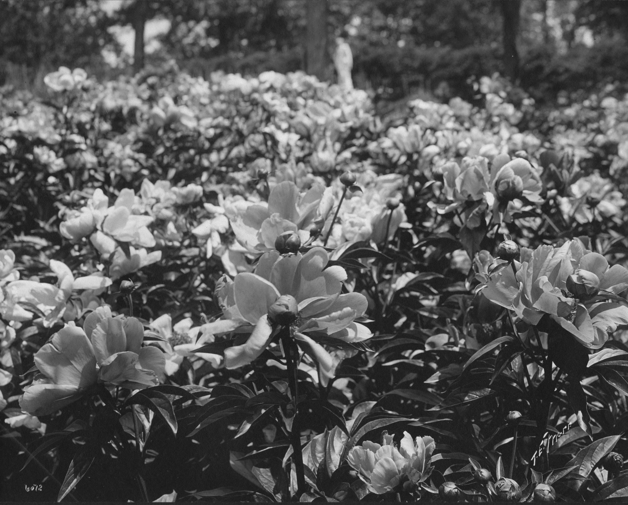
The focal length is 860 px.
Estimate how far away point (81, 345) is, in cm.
85.0
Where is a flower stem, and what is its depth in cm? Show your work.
Position in the image: (294, 399)
Edge pixels: (287, 326), (300, 494)
Size in the image = sqrt((300 - 287)**2 + (494 - 326)**2) = 169 px
True size ~ 17.2 cm
Distance from the camera = focal length * true size / size in the image = 860 * 17.2 / 169 = 87.5 cm
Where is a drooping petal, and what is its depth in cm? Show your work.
Position in the image: (47, 397)
Edge pixels: (19, 402), (82, 390)
Size in the image = sqrt((82 - 19)**2 + (402 - 390)**2) = 64 px
True size ~ 6.3 cm
Distance from the camera = focal length * true size / size in the image = 860 * 6.3 / 64 = 84.7 cm
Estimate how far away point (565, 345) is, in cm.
85.2
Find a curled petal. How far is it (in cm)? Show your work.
Position in the image: (250, 345)
Edge pixels: (227, 368), (270, 325)
Size in the image = sqrt((270 - 227)**2 + (368 - 325)**2) = 61 px
True size ~ 5.6 cm
Distance from the camera = focal length * true size / size in the image = 860 * 5.6 / 61 = 79.0 cm
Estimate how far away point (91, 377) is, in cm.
85.5
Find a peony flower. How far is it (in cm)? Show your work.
Position in the image: (307, 298)
Edge pixels: (219, 301), (365, 311)
Size in the image = sqrt((365 - 219)**2 + (311 - 301)**2) = 146 px
True size ~ 14.2 cm
Distance from the camera = focal length * true size / size in the image = 860 * 14.2 / 146 = 83.6 cm
